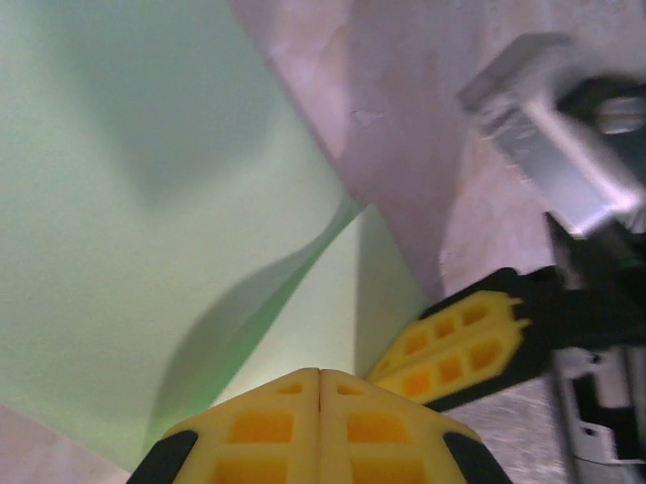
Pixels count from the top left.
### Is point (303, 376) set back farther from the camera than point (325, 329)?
No.

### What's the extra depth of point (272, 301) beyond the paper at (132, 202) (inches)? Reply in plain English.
Subtracting the depth of the paper at (132, 202) from that of point (272, 301) gives 1.0 inches.

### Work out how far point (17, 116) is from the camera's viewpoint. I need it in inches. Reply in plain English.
Relative to the camera, point (17, 116) sits at a depth of 3.1 inches.

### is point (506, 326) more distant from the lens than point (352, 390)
Yes.

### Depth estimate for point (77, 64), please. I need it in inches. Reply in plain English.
Point (77, 64) lies at roughly 3.3 inches from the camera.

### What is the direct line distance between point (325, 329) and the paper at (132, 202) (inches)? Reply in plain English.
The real-world distance between point (325, 329) and the paper at (132, 202) is approximately 2.8 inches.

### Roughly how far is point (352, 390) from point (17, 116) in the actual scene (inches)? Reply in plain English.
A straight line from point (352, 390) to point (17, 116) would be 3.4 inches long.

